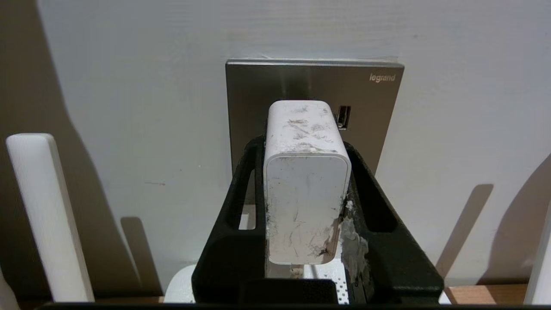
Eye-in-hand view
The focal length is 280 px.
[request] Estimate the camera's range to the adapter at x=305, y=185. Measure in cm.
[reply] approximately 10 cm
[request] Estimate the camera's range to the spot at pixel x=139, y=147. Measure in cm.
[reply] approximately 16 cm
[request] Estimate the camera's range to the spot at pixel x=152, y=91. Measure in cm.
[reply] approximately 14 cm
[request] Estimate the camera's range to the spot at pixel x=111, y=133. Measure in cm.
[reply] approximately 16 cm
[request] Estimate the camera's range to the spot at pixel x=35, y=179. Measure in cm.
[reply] approximately 10 cm
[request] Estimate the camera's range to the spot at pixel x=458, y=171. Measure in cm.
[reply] approximately 18 cm
